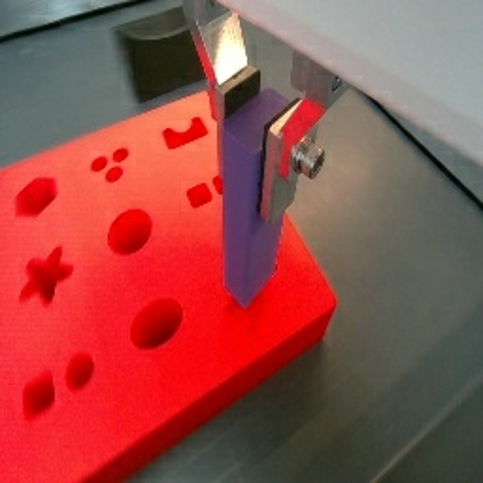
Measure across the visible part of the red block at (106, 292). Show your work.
True size: about 24.2 cm
Endpoints: (20, 163), (196, 427)
Size in the image = sqrt((196 - 20)^2 + (427 - 163)^2) = 317 px
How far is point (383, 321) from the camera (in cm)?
25.7
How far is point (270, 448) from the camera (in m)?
0.21
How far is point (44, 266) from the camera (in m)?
0.23
